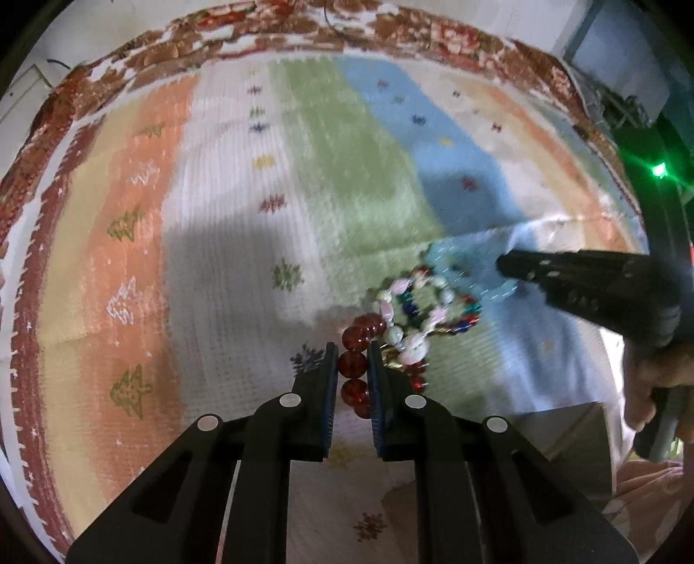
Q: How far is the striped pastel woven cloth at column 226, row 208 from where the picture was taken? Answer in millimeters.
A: 186 mm
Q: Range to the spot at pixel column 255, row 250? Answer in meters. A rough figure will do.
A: 0.18 m
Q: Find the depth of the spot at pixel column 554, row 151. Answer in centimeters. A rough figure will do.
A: 35 cm
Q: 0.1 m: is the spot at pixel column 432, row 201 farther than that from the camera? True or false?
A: true
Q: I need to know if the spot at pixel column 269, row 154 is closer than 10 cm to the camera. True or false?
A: false
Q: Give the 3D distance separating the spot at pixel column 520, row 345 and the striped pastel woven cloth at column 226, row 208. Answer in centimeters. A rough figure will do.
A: 26 cm
